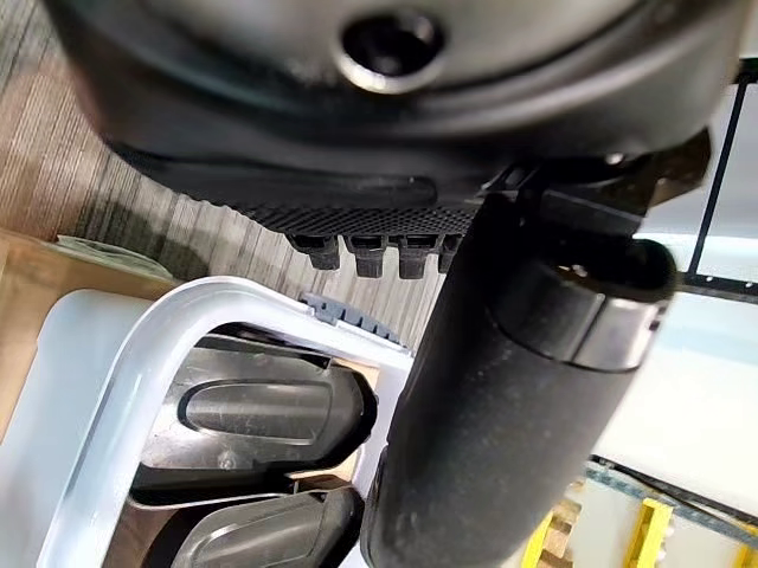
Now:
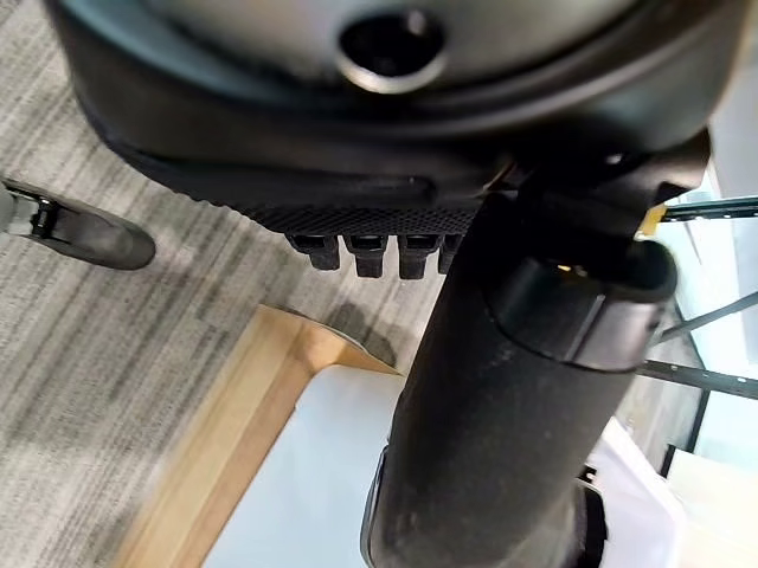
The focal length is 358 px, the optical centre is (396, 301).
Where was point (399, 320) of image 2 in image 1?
[202, 224]
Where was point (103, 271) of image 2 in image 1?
out of view
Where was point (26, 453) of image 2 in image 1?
out of view
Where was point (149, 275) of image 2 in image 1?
out of view
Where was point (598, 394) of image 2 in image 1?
on the gripper
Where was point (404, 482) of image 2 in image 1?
on the gripper
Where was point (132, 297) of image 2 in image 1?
out of view
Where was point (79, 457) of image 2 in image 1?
out of view
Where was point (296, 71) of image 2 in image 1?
on the gripper
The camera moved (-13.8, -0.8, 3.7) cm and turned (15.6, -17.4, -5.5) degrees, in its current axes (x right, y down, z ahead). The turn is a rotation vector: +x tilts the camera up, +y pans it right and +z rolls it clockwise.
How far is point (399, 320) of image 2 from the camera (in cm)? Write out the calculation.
In image 1: (202, 224)
Lens distortion: small
Corrected for the turn = (202, 224) rotated by (-15.6, 17.4, 5.5) degrees = (332, 315)
Shift in x = 332 - 399 = -67 px
Pixels from centre = 332 - 396 = -64 px
Depth = (focal length · move right - pixels from centre · move ahead) / shift = (358 · (-13.8) - (-64) · 3.7) / (-67) = (-4940.4 - (-236.8)) / (-67) = -4703.6 / (-67) = 70.2 cm
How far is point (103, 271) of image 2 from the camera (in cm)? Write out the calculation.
In image 1: out of view, so can't triangulate
Depth ≈ 44.0 cm
